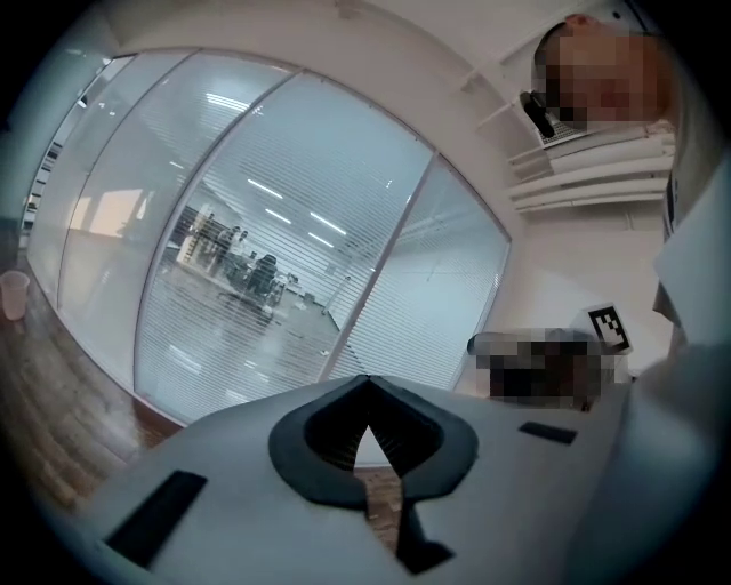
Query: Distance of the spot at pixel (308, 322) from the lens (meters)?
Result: 0.848 meters
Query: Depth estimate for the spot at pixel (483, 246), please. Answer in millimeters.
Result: 1244 millimeters
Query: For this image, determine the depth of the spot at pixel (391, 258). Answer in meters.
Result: 0.984 meters
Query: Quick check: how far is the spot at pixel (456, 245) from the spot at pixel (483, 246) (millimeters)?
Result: 342 millimeters
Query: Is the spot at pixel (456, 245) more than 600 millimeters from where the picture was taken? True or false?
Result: True
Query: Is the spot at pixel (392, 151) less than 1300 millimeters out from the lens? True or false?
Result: True
